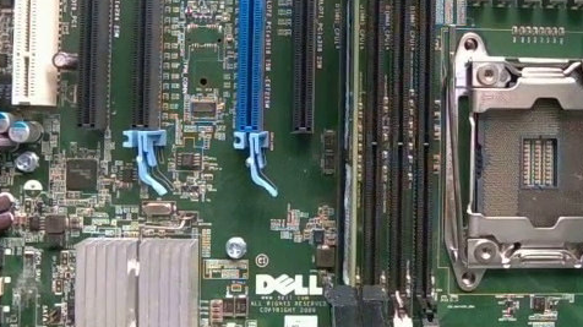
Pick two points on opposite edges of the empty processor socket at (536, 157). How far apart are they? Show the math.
True size ≈ 8.3 cm
Endpoints: (536, 59), (537, 268)
Size in the image = √((537 − 536)² + (268 − 59)²) = 209 px
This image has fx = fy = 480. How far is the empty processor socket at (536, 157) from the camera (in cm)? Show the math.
Depth = focal length × true size / size in the image = 480 × 8.3 / 209 = 19.1 cm
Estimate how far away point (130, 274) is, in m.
0.18
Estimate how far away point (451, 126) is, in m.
0.19
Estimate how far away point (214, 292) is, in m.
0.19
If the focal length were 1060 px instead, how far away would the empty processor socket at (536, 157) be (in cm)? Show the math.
Depth = focal length × true size / size in the image = 1060 × 8.3 / 209 = 42.1 cm
